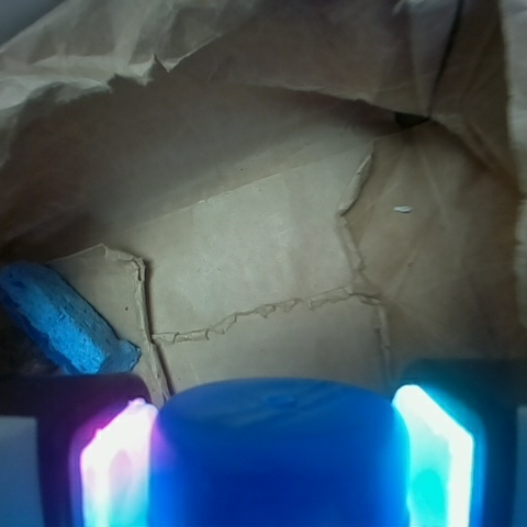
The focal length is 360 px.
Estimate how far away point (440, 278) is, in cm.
17.2
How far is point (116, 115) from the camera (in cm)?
15.0
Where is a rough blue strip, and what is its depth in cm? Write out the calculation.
Location: (55, 317)
Endpoints: (39, 347), (84, 299)
Apparent size = √((84 - 39)² + (347 - 299)²) = 66 px
Actual size ≈ 3.0 cm
Distance = focal length × actual size / apparent size = 360 × 3.0 / 66 = 16.4 cm
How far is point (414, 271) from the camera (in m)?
0.17
